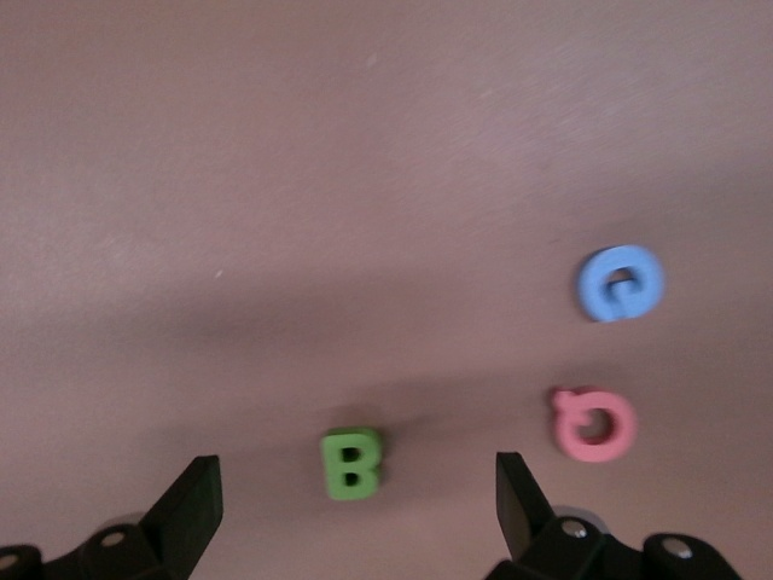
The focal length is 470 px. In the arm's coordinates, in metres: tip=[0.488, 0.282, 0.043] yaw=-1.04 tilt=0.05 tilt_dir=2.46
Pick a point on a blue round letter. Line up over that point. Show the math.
Blue round letter: pixel (620, 283)
Where the gripper would land: (368, 412)
Gap right in the image ≈ 0.104 m
Gap up in the image ≈ 0.058 m
Image right, in the arm's axes = (cos(yaw), sin(yaw)) = (cos(-1.04), sin(-1.04)) = (0.506, -0.862)
Image up, in the arm's axes = (-sin(yaw), cos(yaw)) = (0.862, 0.506)
Move = gap right · image right + gap up · image up = 0.104 · (0.506, -0.862) + 0.058 · (0.862, 0.506) = (0.103, -0.060) m
New position = tip + move = (0.488, 0.282) + (0.103, -0.060) = (0.591, 0.222) m
Distance to move = √(0.103² + (-0.060)²) = 0.119 m
Lined up to begin with (within 0.02 m)? 0.119 ≥ 0.02, so no
